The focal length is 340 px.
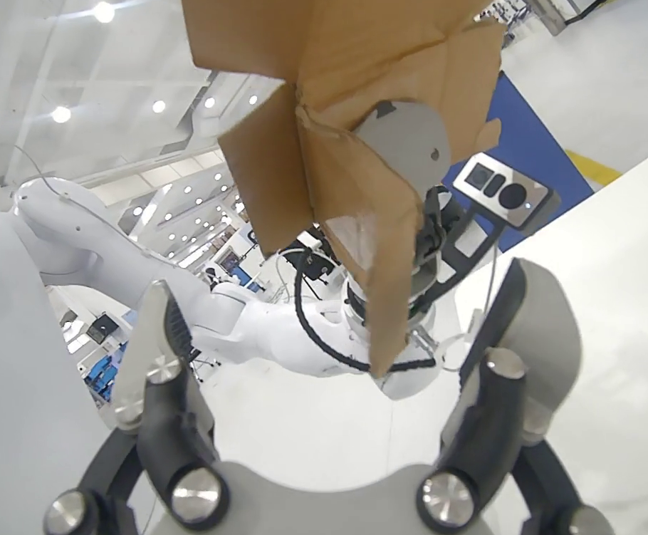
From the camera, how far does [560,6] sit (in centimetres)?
450.6

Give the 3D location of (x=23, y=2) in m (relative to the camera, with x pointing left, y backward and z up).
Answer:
(3.072, -3.125, 2.712)

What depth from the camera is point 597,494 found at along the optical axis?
26.5 cm

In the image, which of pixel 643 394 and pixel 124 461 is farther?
pixel 643 394

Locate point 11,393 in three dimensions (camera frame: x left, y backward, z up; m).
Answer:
(0.270, -0.276, -0.110)

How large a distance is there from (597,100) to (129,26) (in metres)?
5.019

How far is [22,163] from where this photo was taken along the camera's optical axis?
169.52 inches

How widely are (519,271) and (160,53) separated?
5.880 metres

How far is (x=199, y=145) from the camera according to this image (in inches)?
244.06

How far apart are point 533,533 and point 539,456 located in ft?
0.051

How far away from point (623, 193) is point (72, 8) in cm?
519.3

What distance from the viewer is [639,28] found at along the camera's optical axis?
114.10 inches

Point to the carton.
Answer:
(322,13)

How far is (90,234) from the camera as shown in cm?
44.8

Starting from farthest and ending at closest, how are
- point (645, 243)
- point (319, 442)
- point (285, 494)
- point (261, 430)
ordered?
point (261, 430), point (319, 442), point (645, 243), point (285, 494)

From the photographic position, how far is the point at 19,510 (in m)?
0.255

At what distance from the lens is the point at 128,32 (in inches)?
159.93
